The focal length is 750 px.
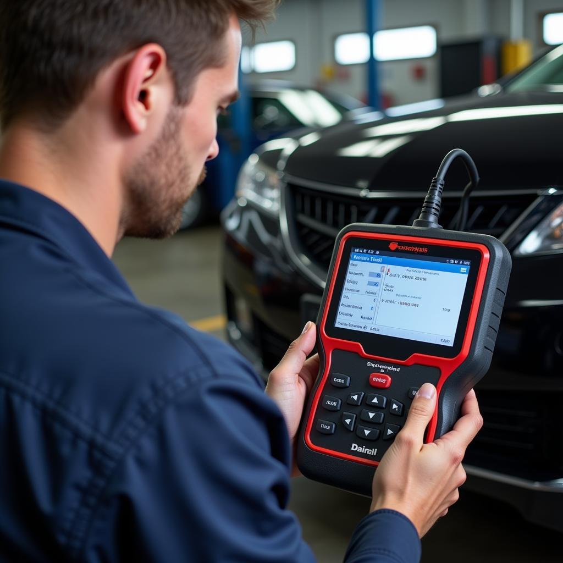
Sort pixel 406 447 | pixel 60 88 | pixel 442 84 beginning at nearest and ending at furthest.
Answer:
1. pixel 60 88
2. pixel 406 447
3. pixel 442 84

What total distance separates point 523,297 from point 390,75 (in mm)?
12815

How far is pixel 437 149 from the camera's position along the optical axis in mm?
1634

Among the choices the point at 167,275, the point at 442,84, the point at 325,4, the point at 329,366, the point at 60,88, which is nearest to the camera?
the point at 60,88

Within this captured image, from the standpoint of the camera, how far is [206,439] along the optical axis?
1.92ft

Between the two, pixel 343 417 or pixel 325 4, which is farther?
pixel 325 4

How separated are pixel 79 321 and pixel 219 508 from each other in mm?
189

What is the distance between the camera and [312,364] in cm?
118

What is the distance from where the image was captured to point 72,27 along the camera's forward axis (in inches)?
27.4

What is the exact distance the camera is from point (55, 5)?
700 mm

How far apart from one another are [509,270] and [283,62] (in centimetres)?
1447

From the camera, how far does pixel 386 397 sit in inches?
40.9

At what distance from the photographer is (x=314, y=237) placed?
1.87m

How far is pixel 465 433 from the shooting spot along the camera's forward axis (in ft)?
3.21

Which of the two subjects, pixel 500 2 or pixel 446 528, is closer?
pixel 446 528

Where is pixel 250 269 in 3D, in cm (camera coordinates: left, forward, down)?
(8, 199, -3)

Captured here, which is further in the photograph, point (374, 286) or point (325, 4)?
point (325, 4)

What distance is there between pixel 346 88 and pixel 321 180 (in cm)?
1286

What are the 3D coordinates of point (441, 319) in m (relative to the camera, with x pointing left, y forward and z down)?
(-0.22, 1.05, 0.05)

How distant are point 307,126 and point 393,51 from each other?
8.10 metres

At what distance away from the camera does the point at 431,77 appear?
13117mm

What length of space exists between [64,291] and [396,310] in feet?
1.93

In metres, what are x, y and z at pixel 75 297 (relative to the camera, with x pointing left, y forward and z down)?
(0.17, 0.64, 0.01)
